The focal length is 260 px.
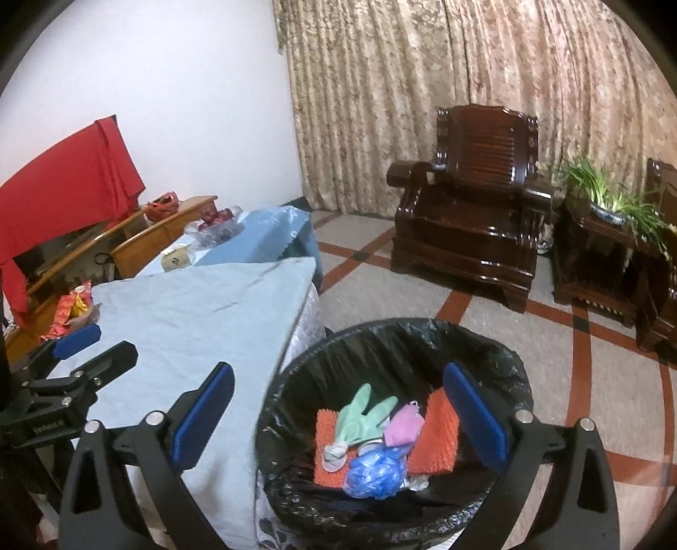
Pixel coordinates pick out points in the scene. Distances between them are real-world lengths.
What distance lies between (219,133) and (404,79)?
1596 millimetres

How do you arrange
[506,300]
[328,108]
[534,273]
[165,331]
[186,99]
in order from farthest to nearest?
[328,108], [186,99], [506,300], [534,273], [165,331]

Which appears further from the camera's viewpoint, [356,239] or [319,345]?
[356,239]

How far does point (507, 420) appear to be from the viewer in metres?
0.067

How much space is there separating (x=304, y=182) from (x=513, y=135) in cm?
213.3

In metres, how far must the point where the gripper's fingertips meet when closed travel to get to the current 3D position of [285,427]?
0.221

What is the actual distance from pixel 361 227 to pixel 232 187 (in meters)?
1.216

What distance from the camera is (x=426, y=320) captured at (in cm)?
39.9

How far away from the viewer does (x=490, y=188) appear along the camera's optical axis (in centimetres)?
136.5

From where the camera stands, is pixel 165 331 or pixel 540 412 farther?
pixel 540 412

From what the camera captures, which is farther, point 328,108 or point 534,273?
point 328,108

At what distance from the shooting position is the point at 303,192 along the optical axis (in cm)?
275.6

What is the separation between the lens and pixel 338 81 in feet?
5.881

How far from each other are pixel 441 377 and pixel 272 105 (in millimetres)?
2719

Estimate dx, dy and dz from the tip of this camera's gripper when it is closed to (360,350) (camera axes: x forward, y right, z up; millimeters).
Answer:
(282, 34, -63)

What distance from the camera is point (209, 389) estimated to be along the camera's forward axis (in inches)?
3.50

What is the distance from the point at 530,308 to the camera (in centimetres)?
107.0

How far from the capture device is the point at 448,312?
3.822 feet

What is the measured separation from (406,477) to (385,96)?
233.8 centimetres

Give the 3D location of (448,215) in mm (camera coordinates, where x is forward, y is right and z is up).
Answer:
(1255, 579, 386)

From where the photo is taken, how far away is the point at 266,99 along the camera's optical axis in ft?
6.488

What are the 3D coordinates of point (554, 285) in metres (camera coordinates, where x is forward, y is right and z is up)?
(1.154, 1.279, 0.016)

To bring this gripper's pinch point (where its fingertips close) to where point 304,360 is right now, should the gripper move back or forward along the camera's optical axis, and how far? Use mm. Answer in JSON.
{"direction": "forward", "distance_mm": 248}

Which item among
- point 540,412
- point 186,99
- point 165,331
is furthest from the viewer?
point 186,99

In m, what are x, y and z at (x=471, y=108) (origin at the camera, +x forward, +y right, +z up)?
(1.246, 0.881, 1.192)

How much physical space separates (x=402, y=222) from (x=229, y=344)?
3.668 feet

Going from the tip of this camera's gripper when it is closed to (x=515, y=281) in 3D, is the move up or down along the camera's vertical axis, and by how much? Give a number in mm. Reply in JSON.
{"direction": "up", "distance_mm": 71}
